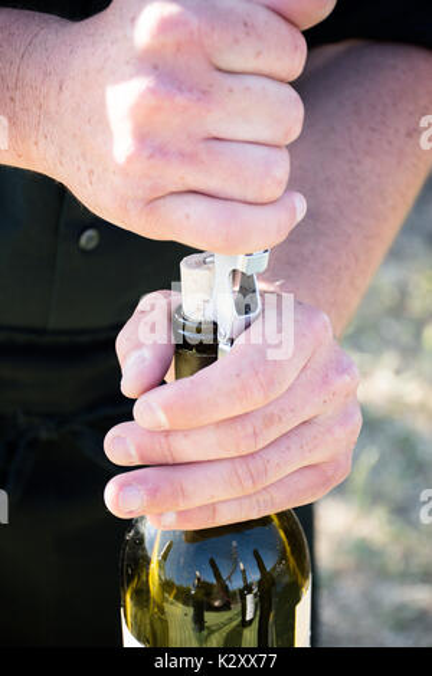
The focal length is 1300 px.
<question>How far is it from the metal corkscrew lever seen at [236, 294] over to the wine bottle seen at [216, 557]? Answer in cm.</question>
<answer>It's about 11.9 centimeters.</answer>
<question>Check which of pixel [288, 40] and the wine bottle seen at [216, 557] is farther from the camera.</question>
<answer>That's the wine bottle seen at [216, 557].</answer>
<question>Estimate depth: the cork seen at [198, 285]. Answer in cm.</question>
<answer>Close to 49.2 centimeters.</answer>
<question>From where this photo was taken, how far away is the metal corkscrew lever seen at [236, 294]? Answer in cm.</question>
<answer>The metal corkscrew lever seen at [236, 294] sits about 50.2 centimeters away.</answer>
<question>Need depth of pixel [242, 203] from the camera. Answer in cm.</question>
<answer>About 47.2 centimeters from the camera.</answer>
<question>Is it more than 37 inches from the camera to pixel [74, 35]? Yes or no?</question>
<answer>No.</answer>
